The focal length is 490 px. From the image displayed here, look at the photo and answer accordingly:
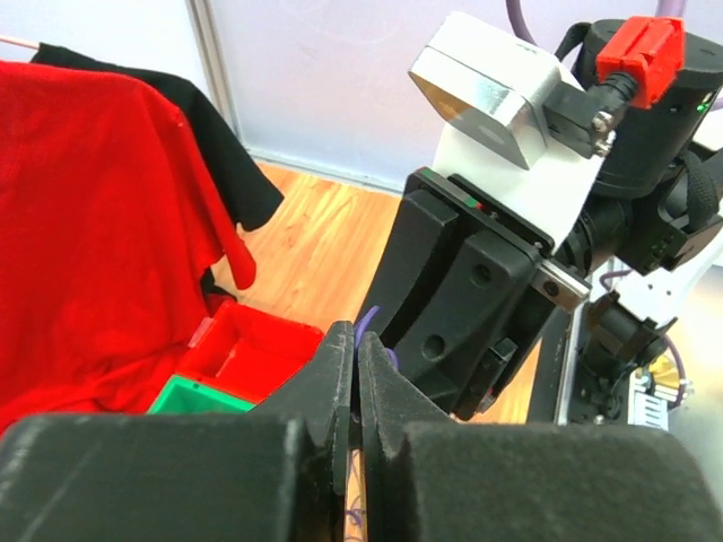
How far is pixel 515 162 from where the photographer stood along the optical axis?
0.166 m

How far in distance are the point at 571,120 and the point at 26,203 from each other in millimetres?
494

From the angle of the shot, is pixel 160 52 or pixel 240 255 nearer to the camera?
pixel 240 255

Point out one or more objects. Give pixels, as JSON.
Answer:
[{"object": "purple cable", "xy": [365, 321]}]

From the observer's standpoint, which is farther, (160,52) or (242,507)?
(160,52)

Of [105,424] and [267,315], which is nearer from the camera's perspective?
[105,424]

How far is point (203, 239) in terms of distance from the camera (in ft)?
1.878

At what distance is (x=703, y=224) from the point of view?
0.823 feet

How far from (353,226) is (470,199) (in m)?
0.676

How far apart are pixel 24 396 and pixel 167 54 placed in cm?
57.8

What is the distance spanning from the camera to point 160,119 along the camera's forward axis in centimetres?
46.4

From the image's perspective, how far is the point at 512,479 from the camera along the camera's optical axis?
0.106 feet

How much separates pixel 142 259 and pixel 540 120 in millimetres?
511

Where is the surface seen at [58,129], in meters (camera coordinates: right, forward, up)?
(-0.270, 0.428, 0.126)

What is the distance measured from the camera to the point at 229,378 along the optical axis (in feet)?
2.166

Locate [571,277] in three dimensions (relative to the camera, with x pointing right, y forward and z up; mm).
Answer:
(72, 169, -2)

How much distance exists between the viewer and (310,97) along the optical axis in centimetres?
91.1

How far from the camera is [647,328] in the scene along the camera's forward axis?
53.4 cm
